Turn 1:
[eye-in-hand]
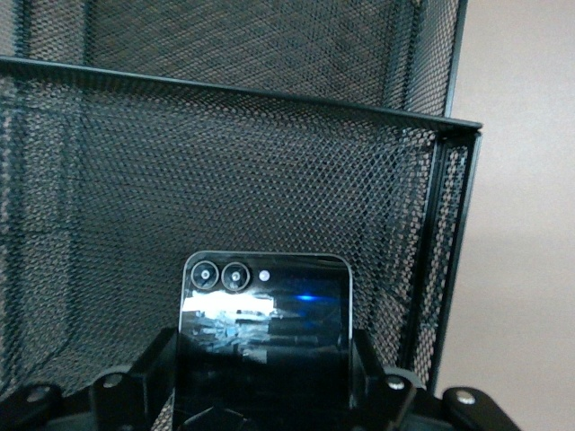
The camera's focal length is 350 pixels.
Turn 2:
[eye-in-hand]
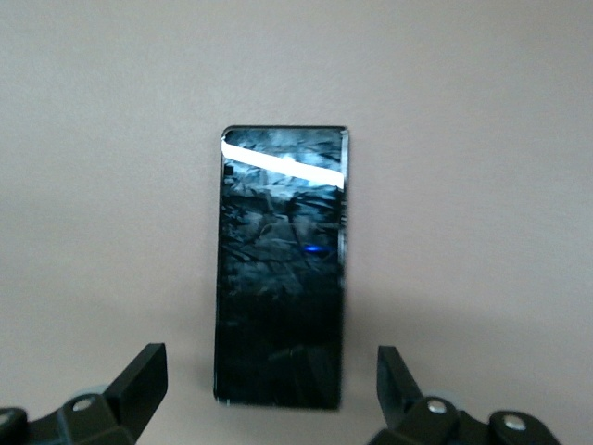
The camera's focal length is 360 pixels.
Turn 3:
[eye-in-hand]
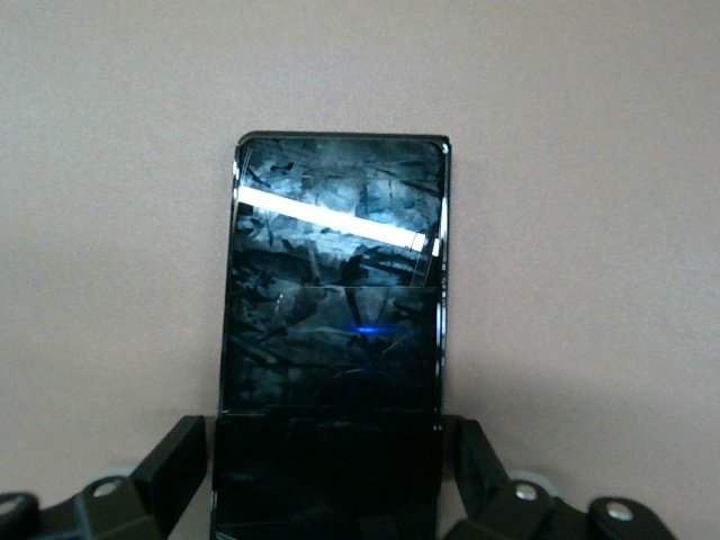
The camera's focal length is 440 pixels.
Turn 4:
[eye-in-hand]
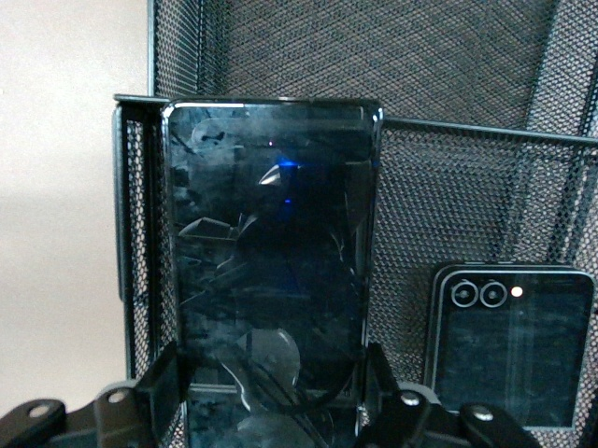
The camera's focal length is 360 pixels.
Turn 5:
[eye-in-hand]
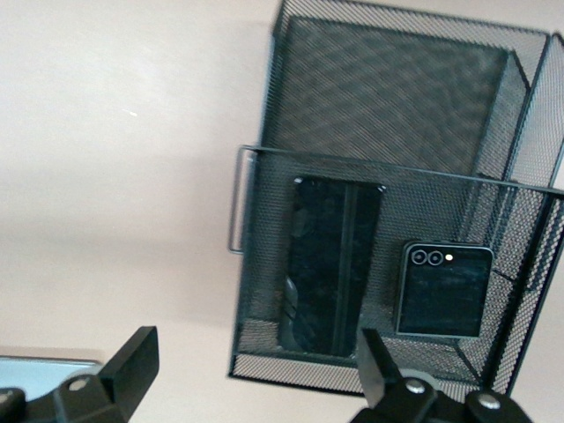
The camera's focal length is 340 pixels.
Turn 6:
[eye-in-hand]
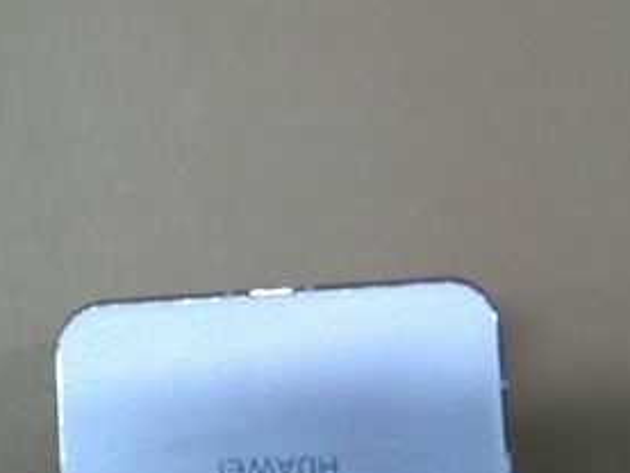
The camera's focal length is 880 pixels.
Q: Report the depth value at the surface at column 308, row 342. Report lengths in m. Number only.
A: 0.147
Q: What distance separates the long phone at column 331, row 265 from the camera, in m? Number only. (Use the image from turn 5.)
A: 0.281
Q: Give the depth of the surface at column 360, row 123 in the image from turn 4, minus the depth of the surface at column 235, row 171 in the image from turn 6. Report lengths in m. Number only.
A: -0.066
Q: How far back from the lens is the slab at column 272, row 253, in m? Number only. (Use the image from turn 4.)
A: 0.132
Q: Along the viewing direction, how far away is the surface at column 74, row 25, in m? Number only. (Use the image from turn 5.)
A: 0.372
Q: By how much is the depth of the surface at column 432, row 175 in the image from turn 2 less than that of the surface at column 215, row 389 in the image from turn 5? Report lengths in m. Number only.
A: 0.267
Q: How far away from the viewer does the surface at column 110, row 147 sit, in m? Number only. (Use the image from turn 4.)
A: 0.282
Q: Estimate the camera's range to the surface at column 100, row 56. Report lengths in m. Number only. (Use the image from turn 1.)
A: 0.270
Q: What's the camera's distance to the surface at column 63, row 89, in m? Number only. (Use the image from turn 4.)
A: 0.272
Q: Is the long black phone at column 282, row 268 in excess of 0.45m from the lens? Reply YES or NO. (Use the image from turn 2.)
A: NO
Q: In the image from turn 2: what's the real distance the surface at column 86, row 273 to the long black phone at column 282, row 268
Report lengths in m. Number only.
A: 0.121
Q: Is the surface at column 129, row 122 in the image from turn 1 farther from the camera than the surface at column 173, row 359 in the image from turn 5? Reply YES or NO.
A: NO
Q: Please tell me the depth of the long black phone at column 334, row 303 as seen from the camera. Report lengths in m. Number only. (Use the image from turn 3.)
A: 0.141
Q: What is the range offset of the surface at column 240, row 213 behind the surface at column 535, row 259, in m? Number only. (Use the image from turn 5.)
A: 0.134
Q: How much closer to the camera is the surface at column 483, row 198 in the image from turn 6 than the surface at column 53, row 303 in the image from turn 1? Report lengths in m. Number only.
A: 0.078
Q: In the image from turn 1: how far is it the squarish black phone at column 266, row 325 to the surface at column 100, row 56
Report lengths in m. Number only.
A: 0.252
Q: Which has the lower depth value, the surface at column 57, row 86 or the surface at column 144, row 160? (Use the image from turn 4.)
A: surface at column 144, row 160
